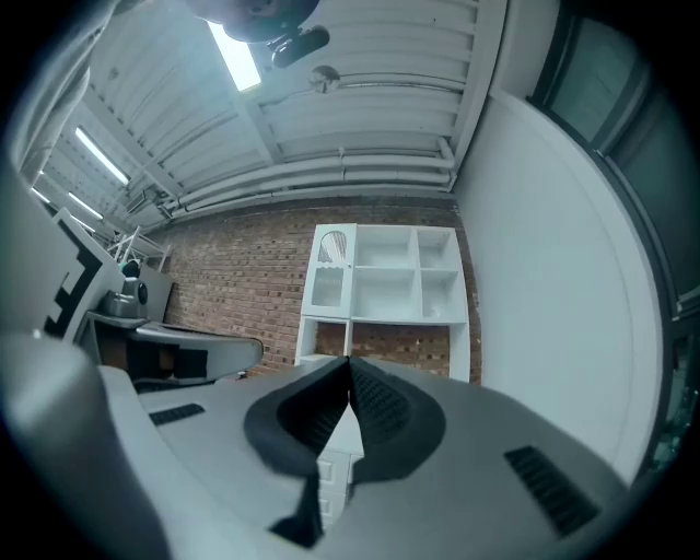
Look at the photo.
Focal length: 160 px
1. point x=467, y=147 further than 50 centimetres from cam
yes
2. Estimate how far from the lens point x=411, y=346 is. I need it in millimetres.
1083
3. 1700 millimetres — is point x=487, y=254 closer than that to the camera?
yes
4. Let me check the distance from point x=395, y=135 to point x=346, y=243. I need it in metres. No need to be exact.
1.24
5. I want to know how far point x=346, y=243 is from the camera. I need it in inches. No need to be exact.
42
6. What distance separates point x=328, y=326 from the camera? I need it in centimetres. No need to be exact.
120
